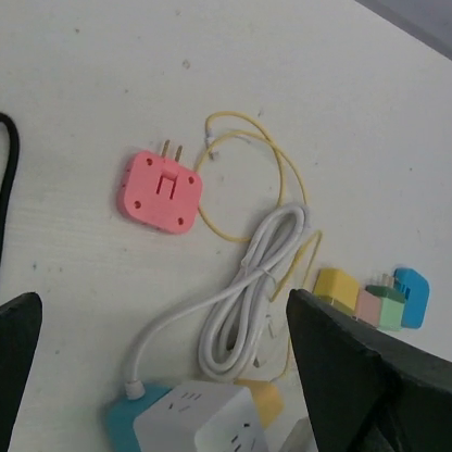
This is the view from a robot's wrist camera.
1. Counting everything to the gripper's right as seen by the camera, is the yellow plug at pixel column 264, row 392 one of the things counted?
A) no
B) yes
B
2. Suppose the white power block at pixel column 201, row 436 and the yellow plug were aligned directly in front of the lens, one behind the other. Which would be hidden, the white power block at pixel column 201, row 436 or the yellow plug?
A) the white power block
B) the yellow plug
B
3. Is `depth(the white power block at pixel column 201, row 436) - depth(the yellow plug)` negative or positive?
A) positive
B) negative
B
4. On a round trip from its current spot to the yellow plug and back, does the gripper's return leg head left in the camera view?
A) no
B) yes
B
